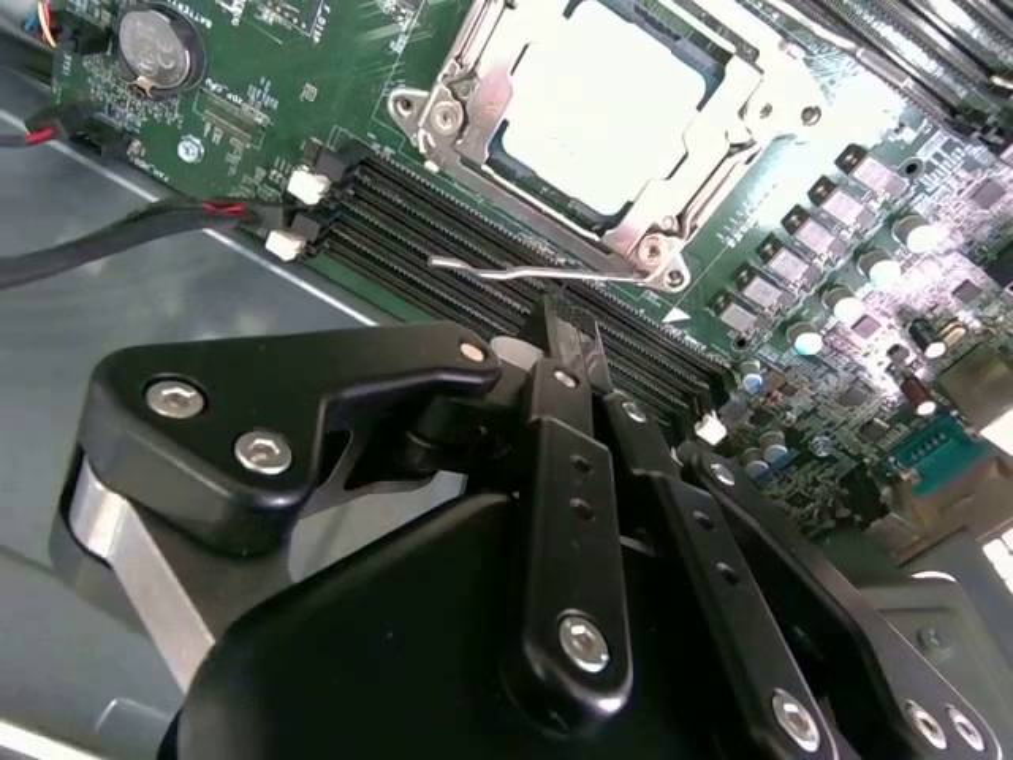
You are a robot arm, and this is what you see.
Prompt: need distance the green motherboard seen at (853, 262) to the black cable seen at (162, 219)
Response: I'd say 188 millimetres.

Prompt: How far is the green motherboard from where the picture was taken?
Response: Approximately 182 millimetres.

